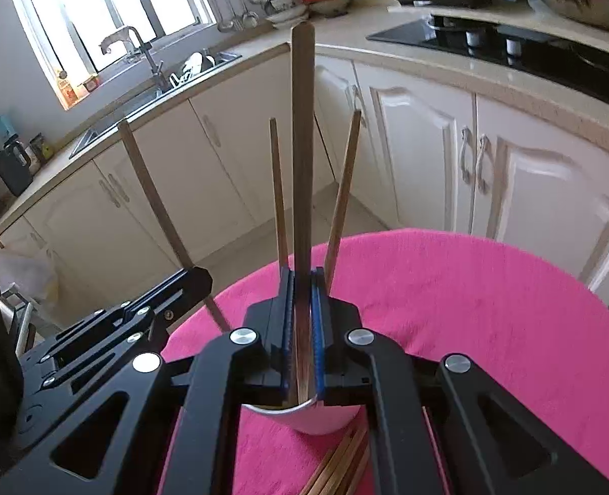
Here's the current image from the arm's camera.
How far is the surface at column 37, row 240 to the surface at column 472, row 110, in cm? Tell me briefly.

~150.6 centimetres

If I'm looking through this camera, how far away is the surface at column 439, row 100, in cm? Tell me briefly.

Roughly 53.1 centimetres from the viewpoint.

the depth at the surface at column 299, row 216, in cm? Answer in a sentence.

That's 12.5 centimetres.

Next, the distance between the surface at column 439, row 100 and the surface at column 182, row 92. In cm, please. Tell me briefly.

About 82.6 centimetres, straight-line.

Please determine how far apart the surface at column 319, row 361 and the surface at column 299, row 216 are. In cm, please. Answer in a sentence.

I'd say 6.3 centimetres.

